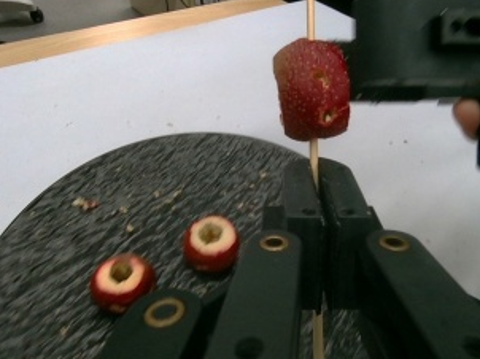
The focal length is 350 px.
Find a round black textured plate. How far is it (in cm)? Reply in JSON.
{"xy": [172, 180], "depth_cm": 23.3}
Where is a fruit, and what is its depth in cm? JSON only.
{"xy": [309, 61], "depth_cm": 8.2}
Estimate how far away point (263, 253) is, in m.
0.068
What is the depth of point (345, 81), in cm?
8.4
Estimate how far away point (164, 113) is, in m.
0.303
